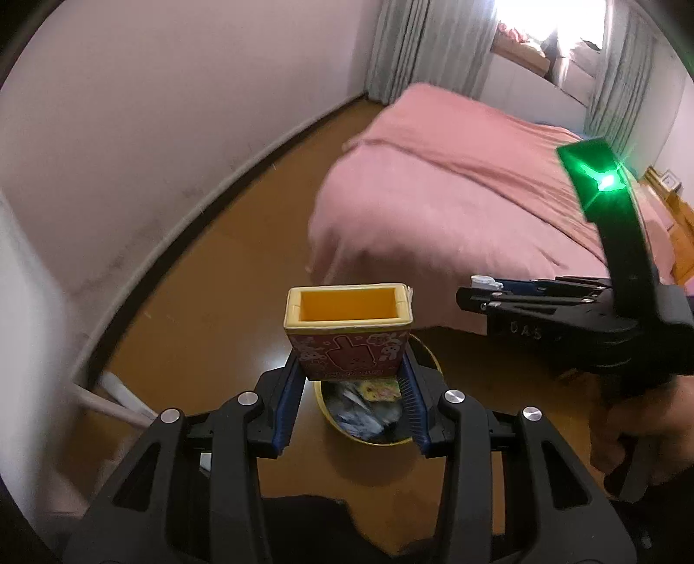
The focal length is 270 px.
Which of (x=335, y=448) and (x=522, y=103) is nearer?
(x=335, y=448)

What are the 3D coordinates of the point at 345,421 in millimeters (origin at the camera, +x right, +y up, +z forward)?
(-4, -332, 573)

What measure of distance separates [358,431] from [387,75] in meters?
2.796

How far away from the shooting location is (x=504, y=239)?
1.581 ft

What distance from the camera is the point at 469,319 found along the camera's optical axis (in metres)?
0.527

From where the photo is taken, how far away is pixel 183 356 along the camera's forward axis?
2.137 feet

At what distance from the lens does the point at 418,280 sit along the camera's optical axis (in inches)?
17.98

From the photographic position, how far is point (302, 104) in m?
1.298

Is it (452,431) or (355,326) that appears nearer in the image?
(452,431)

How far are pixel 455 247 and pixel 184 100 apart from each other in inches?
33.83

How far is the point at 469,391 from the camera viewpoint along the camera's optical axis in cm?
70.8

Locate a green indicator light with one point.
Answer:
(607, 182)

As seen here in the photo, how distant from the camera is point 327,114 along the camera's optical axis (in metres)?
1.700

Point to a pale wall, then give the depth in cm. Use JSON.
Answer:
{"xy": [152, 109], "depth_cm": 46.6}

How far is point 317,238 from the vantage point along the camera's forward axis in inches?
18.18

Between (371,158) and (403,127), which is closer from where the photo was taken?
(371,158)

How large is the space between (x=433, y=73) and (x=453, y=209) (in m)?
2.301

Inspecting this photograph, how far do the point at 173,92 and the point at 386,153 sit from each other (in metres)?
0.661

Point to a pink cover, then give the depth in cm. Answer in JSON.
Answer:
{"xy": [456, 187], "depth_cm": 59.8}

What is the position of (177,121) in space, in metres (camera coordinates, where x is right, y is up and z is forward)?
(-0.523, 0.493, 0.582)

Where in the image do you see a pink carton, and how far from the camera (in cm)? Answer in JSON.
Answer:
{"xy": [347, 334], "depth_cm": 8.7}
